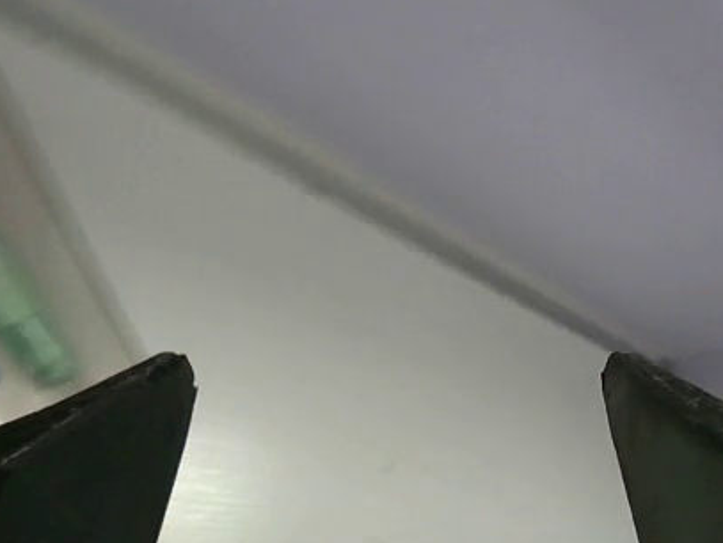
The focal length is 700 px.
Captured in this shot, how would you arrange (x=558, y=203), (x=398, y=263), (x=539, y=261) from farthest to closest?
(x=539, y=261)
(x=558, y=203)
(x=398, y=263)

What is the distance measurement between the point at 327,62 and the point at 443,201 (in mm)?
173

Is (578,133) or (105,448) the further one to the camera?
(578,133)

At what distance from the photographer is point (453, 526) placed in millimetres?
501

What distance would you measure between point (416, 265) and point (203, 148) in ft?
0.633

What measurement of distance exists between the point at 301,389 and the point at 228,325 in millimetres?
63

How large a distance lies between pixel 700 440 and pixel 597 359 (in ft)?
2.130

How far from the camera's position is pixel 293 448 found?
42.5 cm

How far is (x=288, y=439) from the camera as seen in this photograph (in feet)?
1.394

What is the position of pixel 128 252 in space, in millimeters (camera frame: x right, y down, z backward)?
(-125, -10, -389)

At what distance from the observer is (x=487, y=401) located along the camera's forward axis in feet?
1.858

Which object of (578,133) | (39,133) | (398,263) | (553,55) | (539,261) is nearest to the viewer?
(39,133)

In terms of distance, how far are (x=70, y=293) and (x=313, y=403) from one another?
0.528 feet

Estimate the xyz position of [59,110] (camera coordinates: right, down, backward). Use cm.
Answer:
(-15.9, -8.5, -38.5)

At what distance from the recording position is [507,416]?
0.578m

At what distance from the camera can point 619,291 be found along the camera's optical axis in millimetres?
707

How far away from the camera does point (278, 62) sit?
1.522 feet

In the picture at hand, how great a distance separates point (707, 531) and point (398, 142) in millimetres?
452

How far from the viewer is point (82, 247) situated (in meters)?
0.371

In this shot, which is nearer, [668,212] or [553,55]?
[553,55]

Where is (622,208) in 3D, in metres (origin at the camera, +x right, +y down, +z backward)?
(0.221, -0.053, -0.571)

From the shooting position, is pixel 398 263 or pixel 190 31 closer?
pixel 190 31

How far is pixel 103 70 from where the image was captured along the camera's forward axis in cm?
41.0
